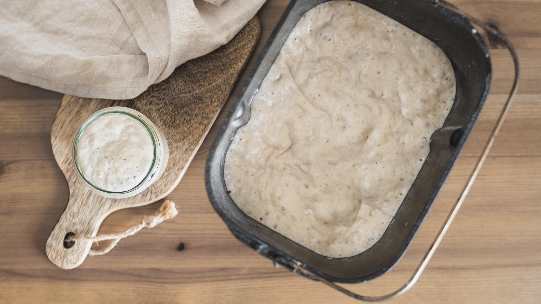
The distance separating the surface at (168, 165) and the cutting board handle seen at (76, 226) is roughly 10.0 cm.
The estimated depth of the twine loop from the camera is 34.6 cm.
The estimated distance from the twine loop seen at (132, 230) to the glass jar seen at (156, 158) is 7.8 cm.
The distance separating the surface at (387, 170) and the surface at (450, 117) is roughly 6.8 cm.
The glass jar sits 31.5 cm from the camera.
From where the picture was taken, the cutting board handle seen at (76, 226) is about 34.9 cm away.
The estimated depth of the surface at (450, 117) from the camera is 32.3 cm.
